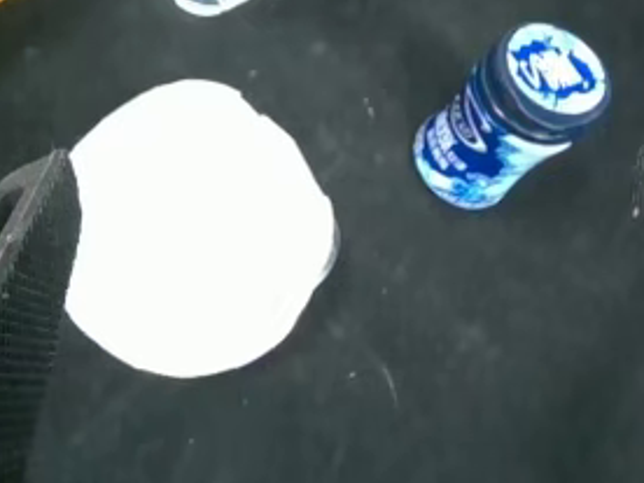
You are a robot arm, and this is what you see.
Query: Measure the straight-line distance from point x=367, y=89 to point x=358, y=19.
A. 4.0 cm
B. 6.9 cm
Result: A. 4.0 cm
Query: Measure the straight-line distance from point x=148, y=178 to point x=94, y=379.
A. 5.0 cm
B. 7.3 cm
C. 10.4 cm
D. 3.5 cm
Result: B. 7.3 cm
Query: Measure the straight-line distance from point x=36, y=33 to point x=418, y=54.
A. 17.7 cm
B. 4.7 cm
C. 9.2 cm
Result: A. 17.7 cm
Query: How far is point x=33, y=369 from me, looking through this camera?
A. 3.1 cm
B. 5.5 cm
C. 9.7 cm
D. 1.8 cm
Result: C. 9.7 cm
Query: i need the depth for point x=418, y=54
A. 75.4 cm
B. 108.4 cm
C. 36.4 cm
D. 52.4 cm
Result: C. 36.4 cm
